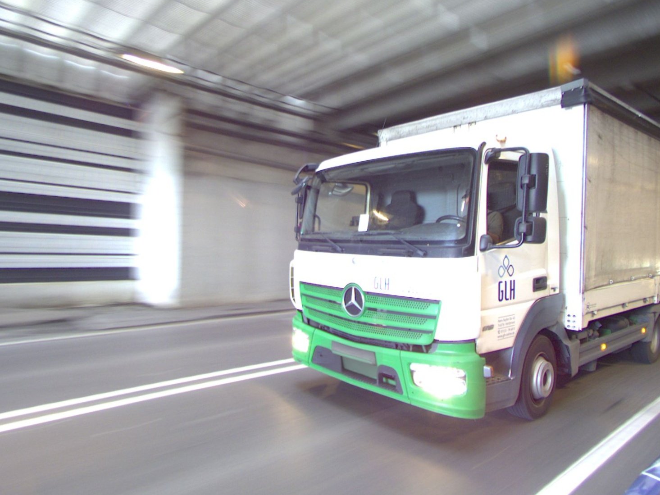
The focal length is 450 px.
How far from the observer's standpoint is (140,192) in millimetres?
10666

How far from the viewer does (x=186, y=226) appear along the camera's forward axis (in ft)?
32.4

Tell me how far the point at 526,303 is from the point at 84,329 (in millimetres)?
6973

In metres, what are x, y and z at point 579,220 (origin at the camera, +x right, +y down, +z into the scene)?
(2.40, -0.26, 4.53)

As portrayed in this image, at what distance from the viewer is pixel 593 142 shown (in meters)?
4.44

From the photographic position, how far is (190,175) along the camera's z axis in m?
9.89

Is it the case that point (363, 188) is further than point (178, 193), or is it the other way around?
point (178, 193)

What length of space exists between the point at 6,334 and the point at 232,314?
4.06 m

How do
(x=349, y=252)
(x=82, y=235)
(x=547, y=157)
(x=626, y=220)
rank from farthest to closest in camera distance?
(x=82, y=235) → (x=626, y=220) → (x=349, y=252) → (x=547, y=157)

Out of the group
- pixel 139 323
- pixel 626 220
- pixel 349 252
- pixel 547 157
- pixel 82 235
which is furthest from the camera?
pixel 82 235

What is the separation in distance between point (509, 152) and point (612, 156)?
1.74 meters

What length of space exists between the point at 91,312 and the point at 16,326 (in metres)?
1.47

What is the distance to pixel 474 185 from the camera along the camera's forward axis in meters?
5.13

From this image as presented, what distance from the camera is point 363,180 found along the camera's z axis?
560 centimetres

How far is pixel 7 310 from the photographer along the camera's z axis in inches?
295

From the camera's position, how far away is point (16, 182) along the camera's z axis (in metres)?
8.79

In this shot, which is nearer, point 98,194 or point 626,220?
point 626,220

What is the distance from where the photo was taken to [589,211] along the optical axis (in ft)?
14.5

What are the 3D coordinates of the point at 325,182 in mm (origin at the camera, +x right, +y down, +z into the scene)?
(-67, -733, 5245)

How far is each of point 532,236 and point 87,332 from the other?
22.9 ft

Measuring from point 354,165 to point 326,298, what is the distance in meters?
1.38

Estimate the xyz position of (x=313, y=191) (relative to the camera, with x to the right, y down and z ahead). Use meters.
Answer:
(-0.19, -0.58, 4.79)
